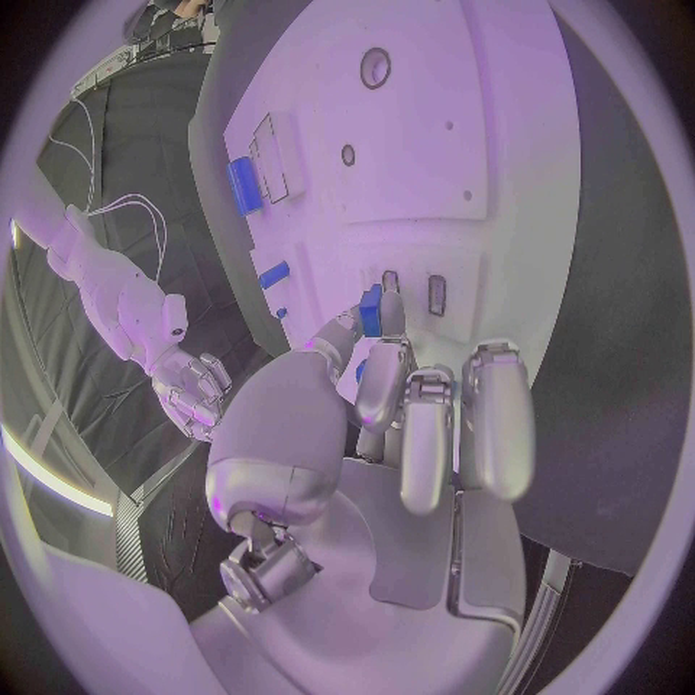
* **depth to pixel (186, 293):** 31 inches
* **pixel (274, 275) to pixel (469, 157) straight line:** 8 inches
* **depth at pixel (274, 275):** 9 inches
* **nearest pick (pixel (235, 255), pixel (469, 157)):** pixel (469, 157)
